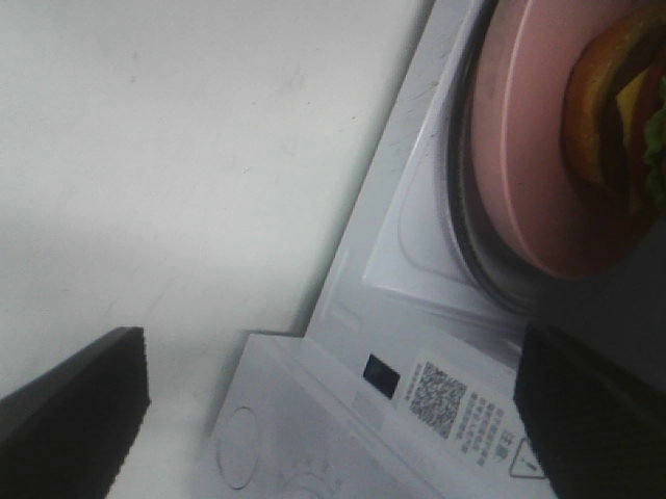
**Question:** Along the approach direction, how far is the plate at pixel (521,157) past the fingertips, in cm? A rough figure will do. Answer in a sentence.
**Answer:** The forward offset of the plate at pixel (521,157) from the gripper's fingertips along the tool axis is 19 cm.

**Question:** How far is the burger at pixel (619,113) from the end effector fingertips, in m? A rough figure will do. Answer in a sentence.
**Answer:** The Euclidean distance from the gripper fingertips to the burger at pixel (619,113) is 0.25 m.

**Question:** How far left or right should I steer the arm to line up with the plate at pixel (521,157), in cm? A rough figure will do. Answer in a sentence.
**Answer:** Measured left/right from the fingertips, the plate at pixel (521,157) sits 11 cm to the right.

